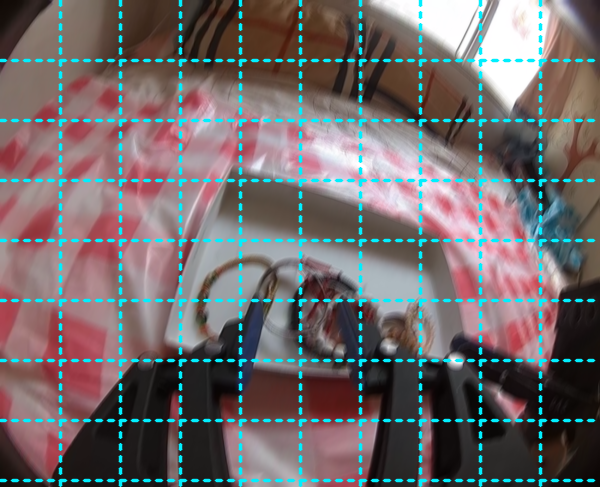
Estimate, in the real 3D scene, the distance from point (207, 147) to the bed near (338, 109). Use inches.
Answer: Around 16.9 inches.
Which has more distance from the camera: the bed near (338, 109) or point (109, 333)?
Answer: The bed near (338, 109).
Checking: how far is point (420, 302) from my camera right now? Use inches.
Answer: Around 9.8 inches.
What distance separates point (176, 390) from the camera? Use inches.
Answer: Around 2.4 inches.
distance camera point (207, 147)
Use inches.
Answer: Around 12.5 inches.
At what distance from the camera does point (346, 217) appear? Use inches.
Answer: Around 10.7 inches.
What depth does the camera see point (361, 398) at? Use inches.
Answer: Around 6.3 inches.
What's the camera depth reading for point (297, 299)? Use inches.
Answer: Around 7.7 inches.
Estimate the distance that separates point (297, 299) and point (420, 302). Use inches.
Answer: Around 6.3 inches.
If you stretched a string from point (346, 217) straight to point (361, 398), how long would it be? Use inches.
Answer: Around 7.8 inches.
